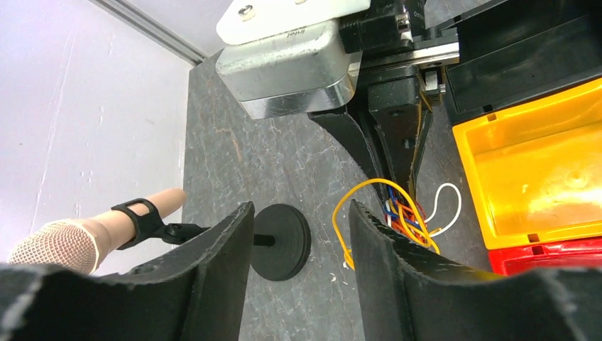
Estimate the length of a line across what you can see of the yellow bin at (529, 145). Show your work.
Physical size: about 11.9 cm
Edge pixels: (526, 103), (565, 239)
Apparent size = sqrt((565 - 526)^2 + (239 - 103)^2) = 141 px
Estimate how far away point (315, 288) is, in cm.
42.2
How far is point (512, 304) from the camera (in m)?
0.039
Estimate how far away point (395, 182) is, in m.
0.191
